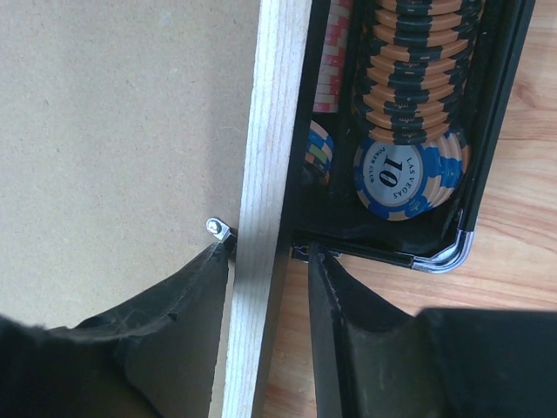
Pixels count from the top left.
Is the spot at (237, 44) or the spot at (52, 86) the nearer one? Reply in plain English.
Of the spot at (237, 44) and the spot at (52, 86), nearest the camera position is the spot at (237, 44).

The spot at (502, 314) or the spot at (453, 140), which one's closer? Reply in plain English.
The nearer to the camera, of the spot at (453, 140) and the spot at (502, 314), is the spot at (502, 314).

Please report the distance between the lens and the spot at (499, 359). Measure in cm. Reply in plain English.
Looking through the camera, the spot at (499, 359) is about 3.1 cm away.

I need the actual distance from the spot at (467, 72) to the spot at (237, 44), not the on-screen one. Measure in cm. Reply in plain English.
The spot at (467, 72) and the spot at (237, 44) sit about 8.1 cm from each other.

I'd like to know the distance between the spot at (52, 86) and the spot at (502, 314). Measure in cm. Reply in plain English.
Measured point to point, the spot at (52, 86) and the spot at (502, 314) are 17.6 cm apart.

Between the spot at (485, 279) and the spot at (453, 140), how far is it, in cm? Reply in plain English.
Straight-line distance, the spot at (453, 140) to the spot at (485, 279): 7.7 cm.

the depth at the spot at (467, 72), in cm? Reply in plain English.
The spot at (467, 72) sits 13.0 cm from the camera.

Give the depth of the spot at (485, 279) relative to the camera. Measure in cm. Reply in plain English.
Looking through the camera, the spot at (485, 279) is about 17.3 cm away.

